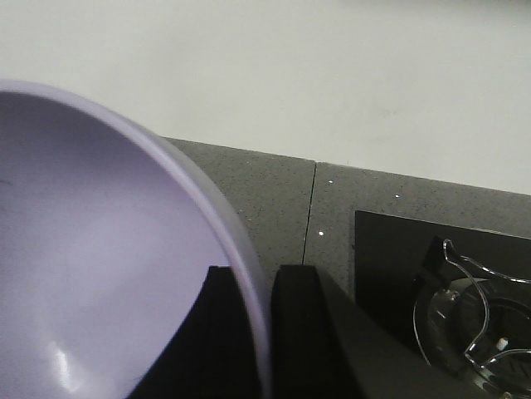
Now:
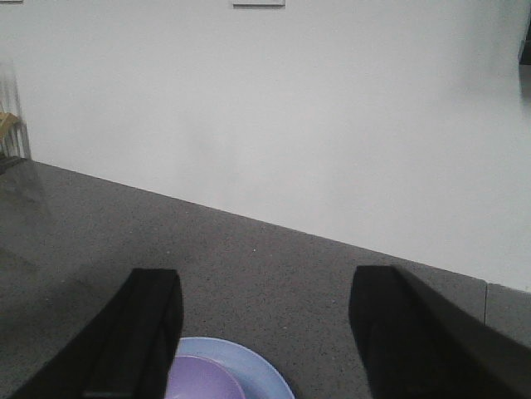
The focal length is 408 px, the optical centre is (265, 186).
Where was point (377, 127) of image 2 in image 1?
[202, 11]
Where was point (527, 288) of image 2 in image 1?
[348, 162]
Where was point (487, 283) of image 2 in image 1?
[316, 162]
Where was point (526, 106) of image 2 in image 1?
out of view
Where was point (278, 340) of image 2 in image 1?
hidden
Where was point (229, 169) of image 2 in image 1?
[45, 68]
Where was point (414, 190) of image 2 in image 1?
[246, 80]
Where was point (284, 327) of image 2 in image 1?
hidden
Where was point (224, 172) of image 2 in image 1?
[40, 72]
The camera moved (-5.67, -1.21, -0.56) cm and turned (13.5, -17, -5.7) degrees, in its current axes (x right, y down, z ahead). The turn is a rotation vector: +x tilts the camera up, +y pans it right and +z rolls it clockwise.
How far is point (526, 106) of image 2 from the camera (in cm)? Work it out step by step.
In image 1: out of view, so can't triangulate
Estimated depth ≈ 48.8 cm
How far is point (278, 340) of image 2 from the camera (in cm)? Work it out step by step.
In image 1: hidden, so can't triangulate
Estimated depth ≈ 49.9 cm
